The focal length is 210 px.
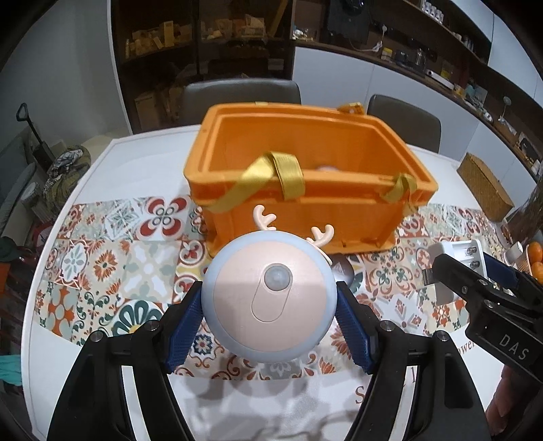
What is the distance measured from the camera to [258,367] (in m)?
0.20

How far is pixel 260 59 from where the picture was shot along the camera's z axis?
0.95 meters

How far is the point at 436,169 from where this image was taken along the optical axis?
1.668 ft

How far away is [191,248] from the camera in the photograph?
0.959 ft

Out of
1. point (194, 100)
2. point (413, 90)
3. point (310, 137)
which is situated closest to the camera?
point (310, 137)

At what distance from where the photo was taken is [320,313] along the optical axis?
9.1 centimetres

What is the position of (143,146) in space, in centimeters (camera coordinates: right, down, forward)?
(-34.8, -23.5, 46.8)

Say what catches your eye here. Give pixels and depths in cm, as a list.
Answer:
- orange plastic crate [343, 217]: 23.9 cm
- round blue night light [270, 297]: 9.1 cm

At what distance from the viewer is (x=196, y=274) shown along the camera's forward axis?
270 mm

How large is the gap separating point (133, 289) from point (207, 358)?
0.14 meters

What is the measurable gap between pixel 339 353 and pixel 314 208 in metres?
0.18

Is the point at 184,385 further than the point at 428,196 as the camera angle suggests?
No

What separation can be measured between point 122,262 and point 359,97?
1.12m

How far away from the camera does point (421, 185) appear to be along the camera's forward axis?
7.42 inches

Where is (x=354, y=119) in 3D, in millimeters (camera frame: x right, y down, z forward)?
(146, -190, 298)

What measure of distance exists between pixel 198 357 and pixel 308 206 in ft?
0.71

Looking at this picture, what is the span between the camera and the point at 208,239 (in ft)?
0.93

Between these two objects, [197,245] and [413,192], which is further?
[197,245]
